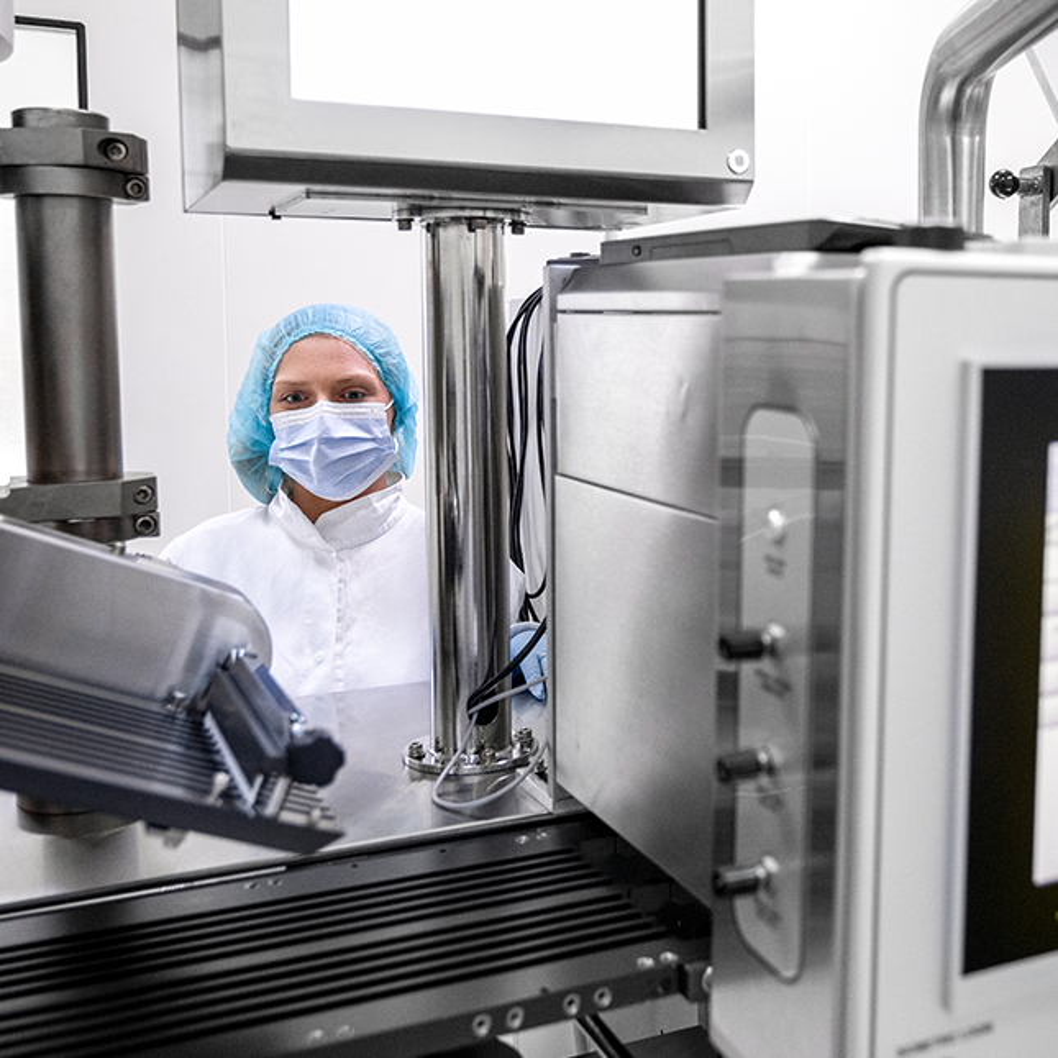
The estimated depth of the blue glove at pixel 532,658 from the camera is 1.66 m.
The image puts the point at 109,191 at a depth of 1.28 m.
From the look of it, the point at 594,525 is 1.28 m from the camera.
